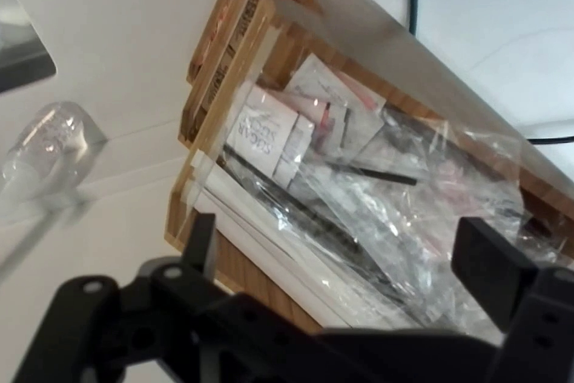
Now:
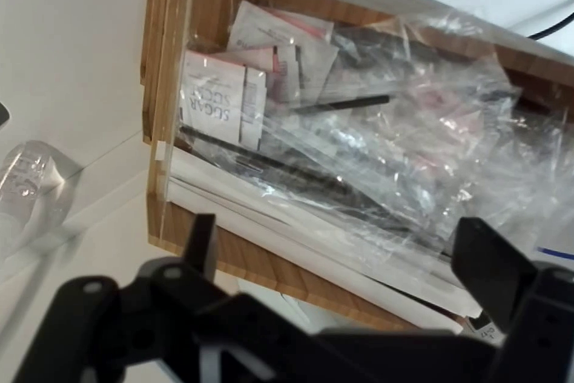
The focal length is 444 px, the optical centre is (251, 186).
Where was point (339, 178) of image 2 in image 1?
[354, 237]
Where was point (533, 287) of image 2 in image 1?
on the gripper
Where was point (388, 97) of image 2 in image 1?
[416, 181]
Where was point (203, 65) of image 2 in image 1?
[261, 100]
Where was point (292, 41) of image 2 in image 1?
[346, 104]
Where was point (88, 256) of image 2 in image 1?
[93, 226]
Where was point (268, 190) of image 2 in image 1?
[286, 226]
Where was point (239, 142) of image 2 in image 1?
[272, 175]
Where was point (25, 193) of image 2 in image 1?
[49, 148]
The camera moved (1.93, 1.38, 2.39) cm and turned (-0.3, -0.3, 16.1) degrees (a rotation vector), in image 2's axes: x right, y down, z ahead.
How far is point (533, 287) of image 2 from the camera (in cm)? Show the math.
Match in image 1: it moves with the camera, so can't triangulate
Depth ≈ 11.2 cm
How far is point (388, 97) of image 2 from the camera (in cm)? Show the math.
Match in image 1: (416, 181)
Lens distortion: small
Without the rotation = (416, 181) rotated by (0.3, 0.3, -16.1) degrees = (410, 133)
Parallax in y = 133 - 97 = 36 px
Pixels from centre = 133 - 186 = -53 px
Depth = (focal length · move down - pixels from centre · move ahead) / parallax = (444 · 1.38 - (-53) · 2.39) / 36 = (612.72 - (-126.67)) / 36 = 739.39 / 36 = 20.5 cm
